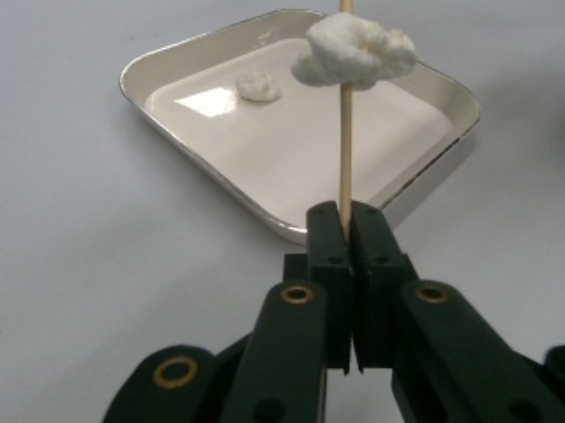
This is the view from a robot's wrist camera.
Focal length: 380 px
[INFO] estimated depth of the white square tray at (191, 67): 226 mm
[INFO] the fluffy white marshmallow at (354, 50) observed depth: 93 mm
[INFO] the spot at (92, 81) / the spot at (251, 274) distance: 153 mm
